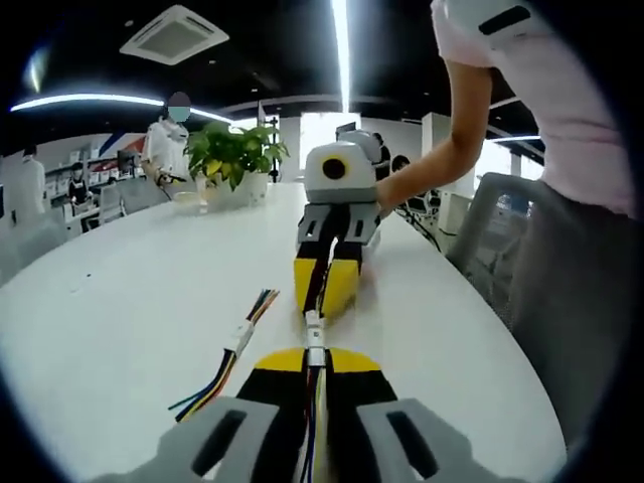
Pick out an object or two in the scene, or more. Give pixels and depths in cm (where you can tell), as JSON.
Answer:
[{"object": "potted plant", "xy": [233, 160], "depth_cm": 59.8}, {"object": "loose multicoloured cable", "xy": [229, 357]}, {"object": "white worktop", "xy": [121, 301]}]

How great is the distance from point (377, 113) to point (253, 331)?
19.103 feet

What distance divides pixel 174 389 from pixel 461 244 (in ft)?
1.316

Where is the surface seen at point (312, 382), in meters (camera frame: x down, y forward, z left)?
(0.072, 0.099, 0.004)

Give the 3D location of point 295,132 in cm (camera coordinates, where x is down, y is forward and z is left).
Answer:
(-303.7, 485.3, 64.1)

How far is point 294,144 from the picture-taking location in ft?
16.178

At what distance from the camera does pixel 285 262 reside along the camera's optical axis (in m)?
0.285

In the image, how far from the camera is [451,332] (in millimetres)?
152

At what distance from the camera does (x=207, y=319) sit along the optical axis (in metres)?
0.166

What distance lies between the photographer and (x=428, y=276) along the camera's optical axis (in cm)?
25.4

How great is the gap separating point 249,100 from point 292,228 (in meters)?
5.240

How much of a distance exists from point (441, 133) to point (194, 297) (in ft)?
17.220

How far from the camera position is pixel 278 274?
0.834 feet

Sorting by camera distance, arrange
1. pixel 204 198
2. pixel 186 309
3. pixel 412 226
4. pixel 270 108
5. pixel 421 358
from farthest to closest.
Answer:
pixel 270 108, pixel 204 198, pixel 412 226, pixel 186 309, pixel 421 358

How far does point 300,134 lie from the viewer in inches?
191.24

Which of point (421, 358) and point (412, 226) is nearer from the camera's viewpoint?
point (421, 358)

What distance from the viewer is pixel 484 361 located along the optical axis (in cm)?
11.3

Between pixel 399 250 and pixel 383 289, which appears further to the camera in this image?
pixel 399 250
